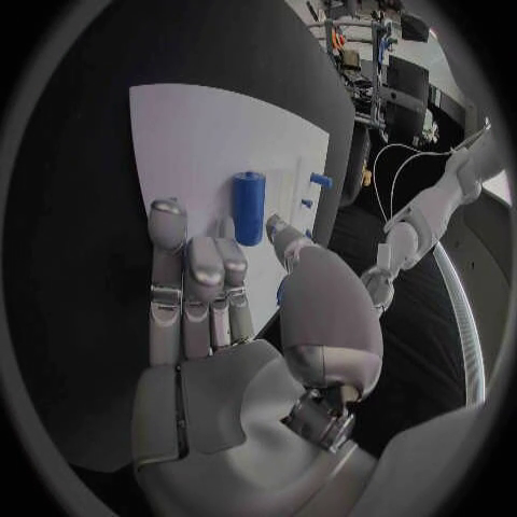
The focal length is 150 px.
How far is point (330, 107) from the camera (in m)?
0.242
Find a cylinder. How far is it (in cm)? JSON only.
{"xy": [249, 208], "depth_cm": 13.3}
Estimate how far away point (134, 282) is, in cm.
10.4
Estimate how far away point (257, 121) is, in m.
0.131
